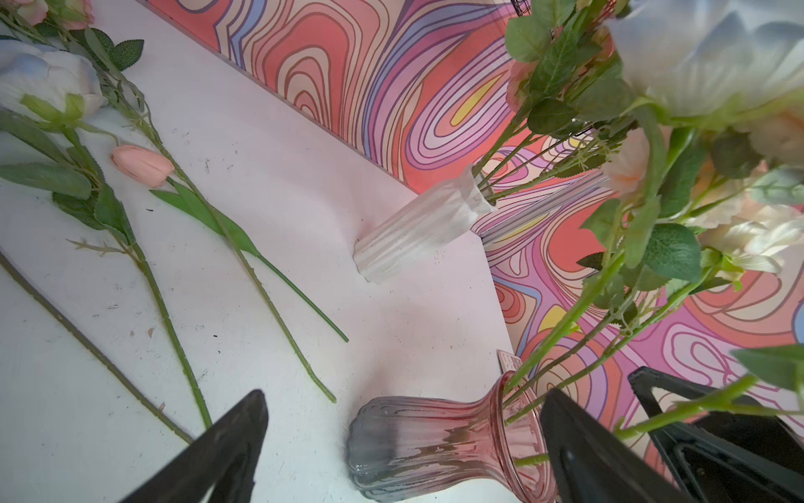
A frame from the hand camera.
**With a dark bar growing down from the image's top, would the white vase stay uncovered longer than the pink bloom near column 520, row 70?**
yes

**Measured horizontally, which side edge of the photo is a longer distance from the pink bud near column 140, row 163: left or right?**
right

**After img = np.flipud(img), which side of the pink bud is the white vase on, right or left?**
right

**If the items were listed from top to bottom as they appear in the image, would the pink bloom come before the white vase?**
yes

